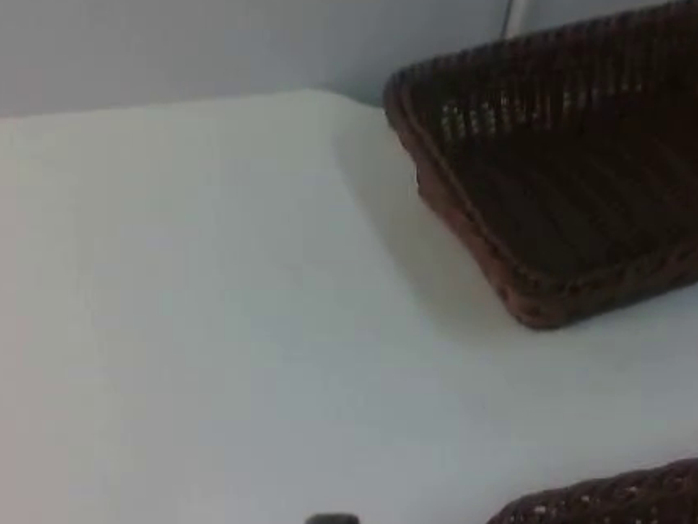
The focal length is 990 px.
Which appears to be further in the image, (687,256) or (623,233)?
(623,233)

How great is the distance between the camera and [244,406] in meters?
0.529

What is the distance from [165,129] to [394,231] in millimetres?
168

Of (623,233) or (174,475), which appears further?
(623,233)

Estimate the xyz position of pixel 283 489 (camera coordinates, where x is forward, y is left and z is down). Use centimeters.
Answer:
(50.0, 3.3, 11.4)

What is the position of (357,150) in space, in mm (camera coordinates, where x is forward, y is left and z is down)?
(661, -5, -73)

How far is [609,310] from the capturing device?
0.577 meters

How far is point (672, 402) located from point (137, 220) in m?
0.329

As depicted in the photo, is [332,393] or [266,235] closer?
[332,393]

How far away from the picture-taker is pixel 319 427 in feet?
1.720

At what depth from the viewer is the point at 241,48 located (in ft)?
2.149

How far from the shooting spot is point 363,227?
2.028 ft

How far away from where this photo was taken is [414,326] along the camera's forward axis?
1.873 feet

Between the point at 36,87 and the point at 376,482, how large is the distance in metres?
0.332

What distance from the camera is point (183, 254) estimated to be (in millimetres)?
594

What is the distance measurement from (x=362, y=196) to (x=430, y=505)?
21.6cm

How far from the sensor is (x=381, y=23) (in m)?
0.666

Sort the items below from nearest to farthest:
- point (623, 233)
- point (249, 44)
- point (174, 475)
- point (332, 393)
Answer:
point (174, 475) → point (332, 393) → point (623, 233) → point (249, 44)

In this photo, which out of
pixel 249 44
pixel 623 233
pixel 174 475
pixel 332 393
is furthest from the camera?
pixel 249 44

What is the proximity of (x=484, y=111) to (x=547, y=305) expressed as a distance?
0.175 meters

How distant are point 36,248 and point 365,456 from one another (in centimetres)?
23.0

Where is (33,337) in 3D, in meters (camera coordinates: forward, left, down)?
(0.549, 0.171, 0.041)

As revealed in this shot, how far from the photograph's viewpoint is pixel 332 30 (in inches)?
26.03
